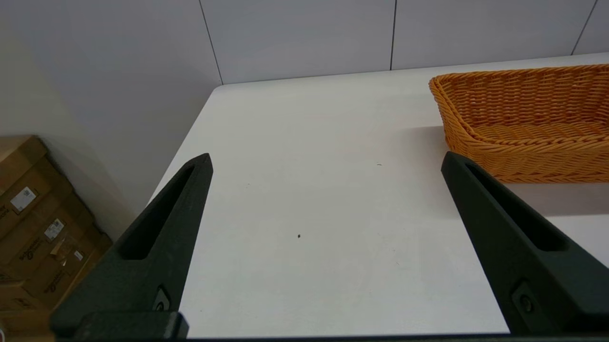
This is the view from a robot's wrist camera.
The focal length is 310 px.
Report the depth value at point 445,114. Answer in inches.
15.8

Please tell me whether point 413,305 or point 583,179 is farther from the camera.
point 583,179

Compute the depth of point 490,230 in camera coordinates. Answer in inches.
3.6

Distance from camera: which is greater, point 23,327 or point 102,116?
point 23,327

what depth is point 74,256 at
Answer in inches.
41.0

